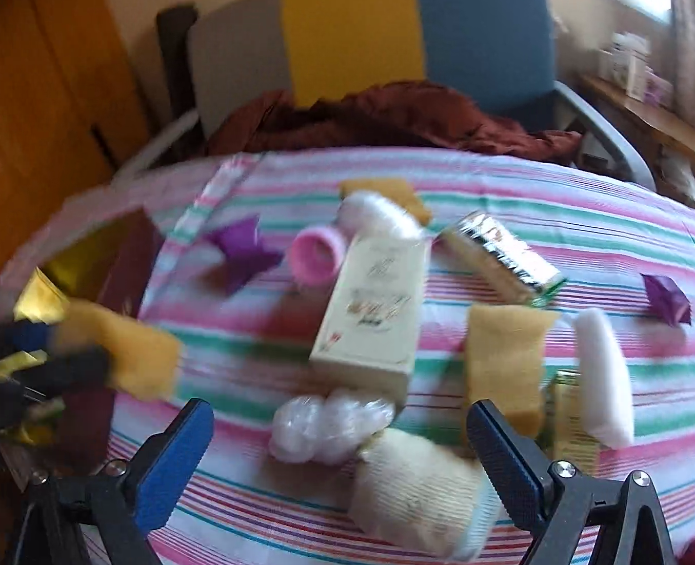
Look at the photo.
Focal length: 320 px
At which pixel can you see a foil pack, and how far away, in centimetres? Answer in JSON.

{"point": [499, 258], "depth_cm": 22.3}

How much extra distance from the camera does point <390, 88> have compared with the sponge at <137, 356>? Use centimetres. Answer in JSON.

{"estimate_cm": 36.2}

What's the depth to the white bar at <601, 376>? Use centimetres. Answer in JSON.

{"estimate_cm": 9.9}

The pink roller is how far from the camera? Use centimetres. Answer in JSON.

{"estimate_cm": 19.5}

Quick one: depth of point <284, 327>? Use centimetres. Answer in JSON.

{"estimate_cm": 23.1}

